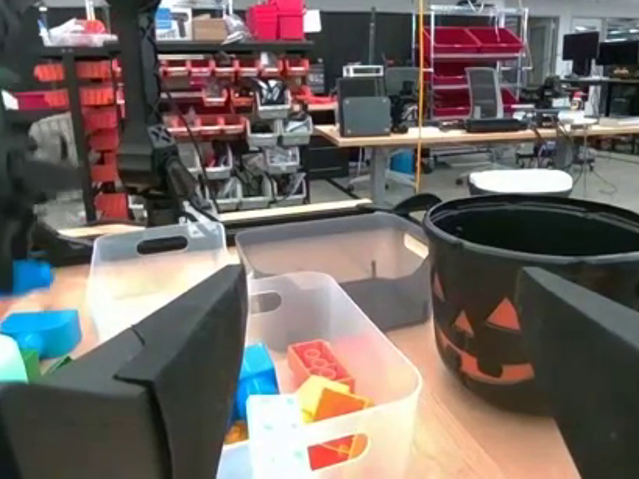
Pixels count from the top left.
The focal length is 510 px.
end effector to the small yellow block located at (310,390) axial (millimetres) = 170
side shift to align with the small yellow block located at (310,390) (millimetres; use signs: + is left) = +30
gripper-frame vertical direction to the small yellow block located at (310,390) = down
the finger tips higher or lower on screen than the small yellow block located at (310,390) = higher
